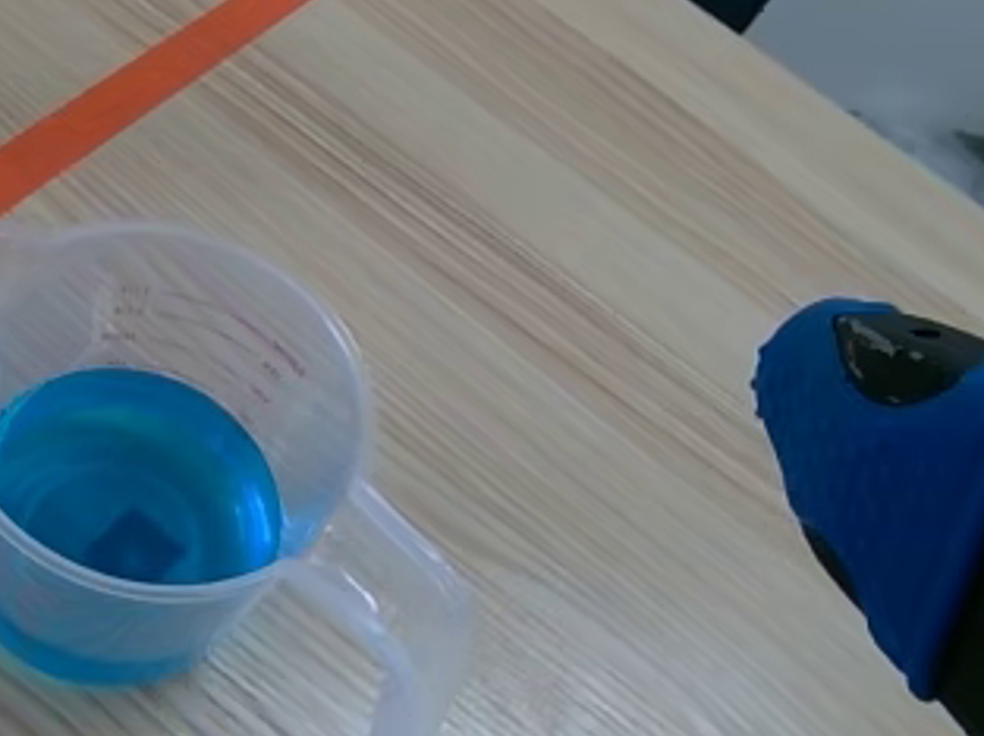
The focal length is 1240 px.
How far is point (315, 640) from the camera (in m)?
0.333
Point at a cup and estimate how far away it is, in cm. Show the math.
Location: (161, 312)
Opposite edges: (122, 683), (289, 276)
Apparent span = √((289 − 122)² + (683 − 276)²) = 440 px
Real span ≈ 10.2 cm
Distance from the camera = focal length × real span ÷ apparent span = 1240 × 10.2 ÷ 440 = 28.7 cm
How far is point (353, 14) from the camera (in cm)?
48.7
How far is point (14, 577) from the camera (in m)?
0.249
